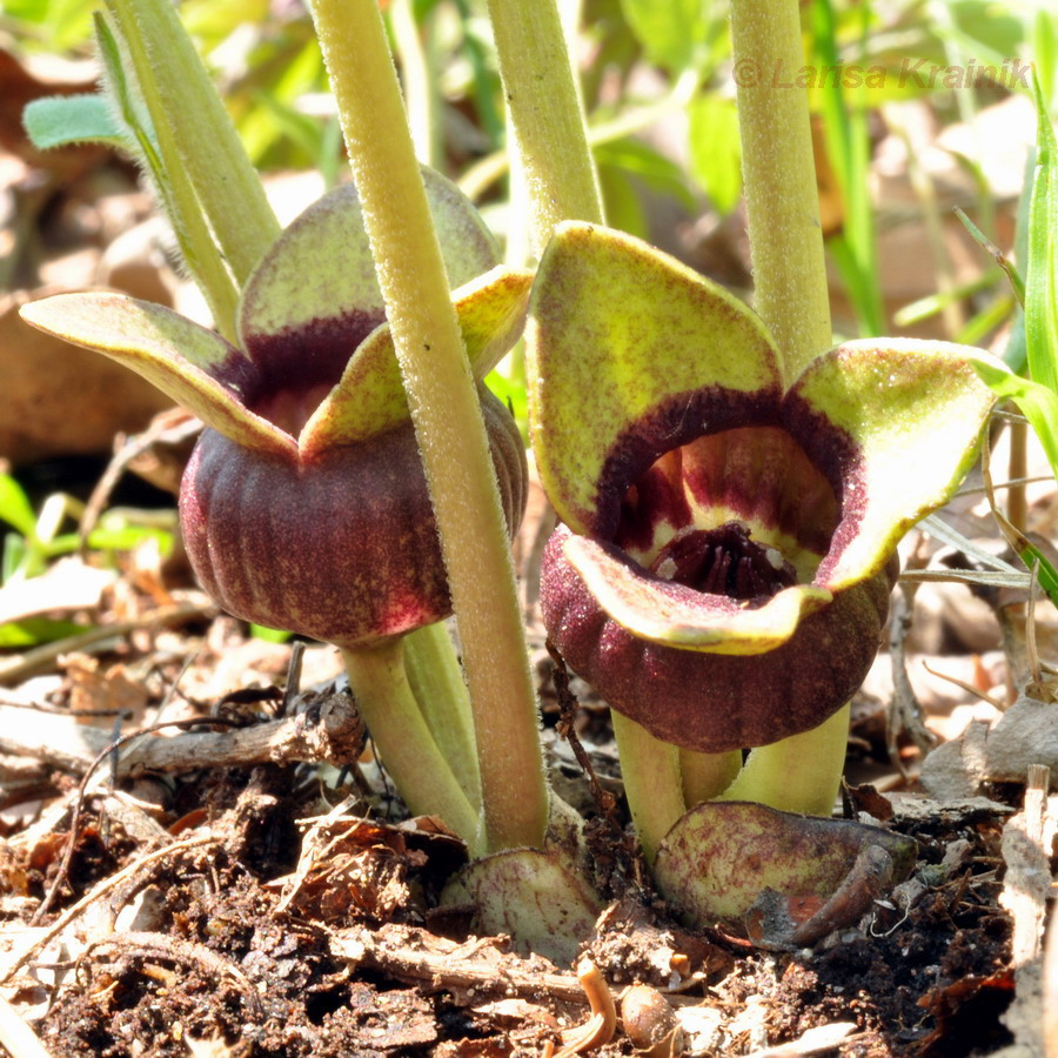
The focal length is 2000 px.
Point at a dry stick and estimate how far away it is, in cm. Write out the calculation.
Location: (449, 963)
Edges: (334, 937), (586, 996)
Span in the image = √((586 - 334)² + (996 - 937)²) = 259 px
Actual span ≈ 1.1 cm
Distance from the camera = focal length × actual span / span in the image = 2000 × 1.1 / 259 = 8.5 cm
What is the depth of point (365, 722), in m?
0.096
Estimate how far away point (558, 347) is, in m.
0.084
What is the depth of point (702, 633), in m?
0.073
